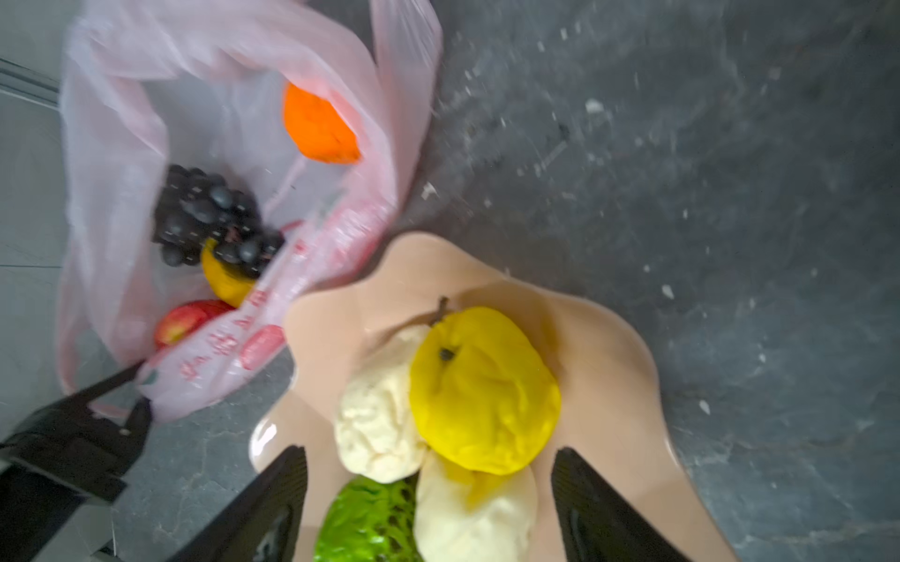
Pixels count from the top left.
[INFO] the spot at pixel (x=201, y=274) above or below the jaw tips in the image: above
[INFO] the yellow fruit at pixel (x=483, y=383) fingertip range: 4.2 cm
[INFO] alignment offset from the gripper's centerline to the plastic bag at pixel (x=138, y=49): 20.6 cm left / 12.5 cm up
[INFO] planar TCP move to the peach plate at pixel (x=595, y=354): 7.1 cm right / 0.2 cm up
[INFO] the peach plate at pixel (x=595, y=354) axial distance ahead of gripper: 4.3 cm
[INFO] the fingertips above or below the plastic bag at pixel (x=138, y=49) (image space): below
